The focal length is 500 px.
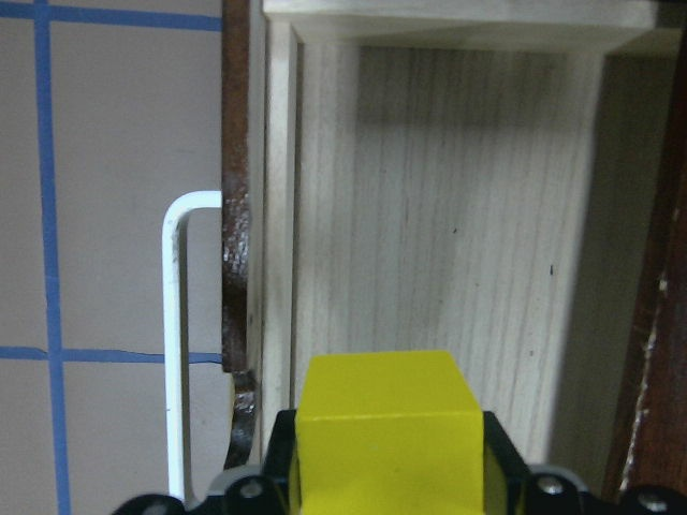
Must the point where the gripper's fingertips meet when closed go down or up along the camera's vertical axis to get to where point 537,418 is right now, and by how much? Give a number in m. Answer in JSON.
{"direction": "down", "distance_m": 0.030}

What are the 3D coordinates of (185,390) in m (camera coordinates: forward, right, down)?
(0.232, -0.075, 0.061)

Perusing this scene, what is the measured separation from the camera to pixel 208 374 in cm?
38.9

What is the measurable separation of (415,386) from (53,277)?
0.322 meters

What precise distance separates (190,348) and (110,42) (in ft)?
0.737

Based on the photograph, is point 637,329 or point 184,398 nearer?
point 637,329

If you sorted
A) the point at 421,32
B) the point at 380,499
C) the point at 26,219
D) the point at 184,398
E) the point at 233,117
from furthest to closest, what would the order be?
the point at 26,219
the point at 184,398
the point at 421,32
the point at 233,117
the point at 380,499

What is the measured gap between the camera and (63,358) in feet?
1.242

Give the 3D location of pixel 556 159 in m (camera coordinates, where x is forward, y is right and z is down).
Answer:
(0.245, 0.103, -0.049)

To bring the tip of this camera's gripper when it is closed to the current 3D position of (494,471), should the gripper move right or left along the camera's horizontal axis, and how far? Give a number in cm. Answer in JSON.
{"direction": "right", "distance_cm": 2.7}

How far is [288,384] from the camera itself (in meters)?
0.247

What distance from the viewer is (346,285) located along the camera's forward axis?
0.252 meters

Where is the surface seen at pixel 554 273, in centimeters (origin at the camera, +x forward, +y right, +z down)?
(25.6, 10.7, 0.7)

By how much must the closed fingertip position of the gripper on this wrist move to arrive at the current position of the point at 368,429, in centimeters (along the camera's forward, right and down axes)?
(-2.7, -0.6, -1.2)

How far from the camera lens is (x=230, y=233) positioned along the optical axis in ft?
0.574

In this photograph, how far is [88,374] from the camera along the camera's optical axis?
38.2cm

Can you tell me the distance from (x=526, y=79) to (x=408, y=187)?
0.247 feet

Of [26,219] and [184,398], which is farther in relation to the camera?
[26,219]

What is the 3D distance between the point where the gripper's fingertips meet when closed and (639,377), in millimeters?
94

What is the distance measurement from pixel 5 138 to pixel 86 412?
0.211 metres

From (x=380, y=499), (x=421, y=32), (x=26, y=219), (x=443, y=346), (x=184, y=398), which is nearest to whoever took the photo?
(x=380, y=499)

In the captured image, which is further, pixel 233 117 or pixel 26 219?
pixel 26 219

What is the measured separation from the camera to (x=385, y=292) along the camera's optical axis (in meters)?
0.254

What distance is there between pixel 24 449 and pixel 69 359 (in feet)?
0.279

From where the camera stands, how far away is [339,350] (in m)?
0.259

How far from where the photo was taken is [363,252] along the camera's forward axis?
0.249m

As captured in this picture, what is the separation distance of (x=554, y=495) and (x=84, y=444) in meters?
0.393
